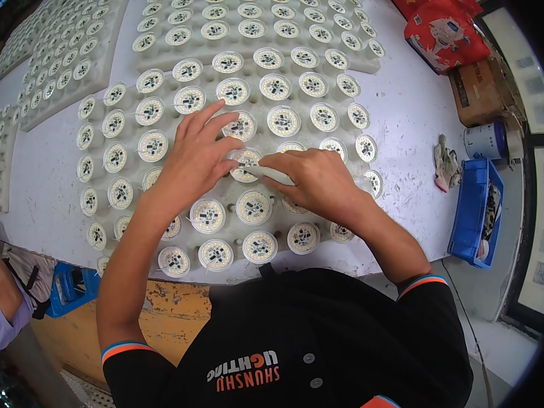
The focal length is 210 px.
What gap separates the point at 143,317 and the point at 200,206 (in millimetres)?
1353

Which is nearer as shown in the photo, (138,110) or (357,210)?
(357,210)

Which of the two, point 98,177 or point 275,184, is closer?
point 275,184

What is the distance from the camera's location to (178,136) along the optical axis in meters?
0.244

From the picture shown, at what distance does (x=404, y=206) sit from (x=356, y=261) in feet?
0.639

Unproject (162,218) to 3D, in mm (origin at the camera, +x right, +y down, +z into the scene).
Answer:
(-125, 17, 217)

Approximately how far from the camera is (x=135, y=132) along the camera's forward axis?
312 millimetres

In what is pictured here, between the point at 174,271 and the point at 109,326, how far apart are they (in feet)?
0.485

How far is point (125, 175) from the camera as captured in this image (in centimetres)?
31.1

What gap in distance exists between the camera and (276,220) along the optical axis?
363 mm

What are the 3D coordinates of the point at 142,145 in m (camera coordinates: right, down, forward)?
(-0.208, -0.095, 0.282)

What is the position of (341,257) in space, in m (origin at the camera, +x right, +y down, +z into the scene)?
(0.155, 0.117, 0.433)

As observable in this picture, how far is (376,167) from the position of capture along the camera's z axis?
437 millimetres

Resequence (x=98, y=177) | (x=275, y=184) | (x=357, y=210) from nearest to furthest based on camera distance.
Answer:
1. (x=357, y=210)
2. (x=275, y=184)
3. (x=98, y=177)

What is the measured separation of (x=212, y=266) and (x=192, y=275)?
0.100m

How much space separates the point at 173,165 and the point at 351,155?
322 millimetres

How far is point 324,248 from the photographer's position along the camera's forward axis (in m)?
0.429

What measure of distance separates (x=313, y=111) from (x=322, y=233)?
22.1 cm

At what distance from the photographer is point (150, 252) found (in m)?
0.219

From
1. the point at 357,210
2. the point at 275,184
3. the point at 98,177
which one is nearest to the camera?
the point at 357,210

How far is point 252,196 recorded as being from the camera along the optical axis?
316 millimetres

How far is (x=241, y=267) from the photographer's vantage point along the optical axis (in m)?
0.396
